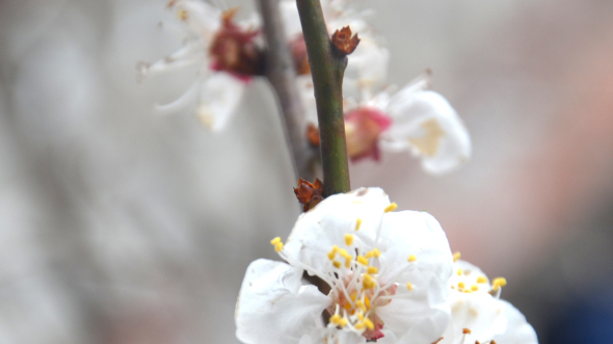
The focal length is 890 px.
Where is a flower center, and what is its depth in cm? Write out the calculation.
Position in the image: (356, 288)
Opposite edges: (357, 219), (367, 339)
Apparent size = sqrt((367 - 357)^2 + (339 - 219)^2) = 120 px
Real size ≈ 1.4 cm
Depth = focal length * real size / apparent size = 890 * 1.4 / 120 = 10.4 cm
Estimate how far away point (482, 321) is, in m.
0.11
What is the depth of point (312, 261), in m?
0.10
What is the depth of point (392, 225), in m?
0.10
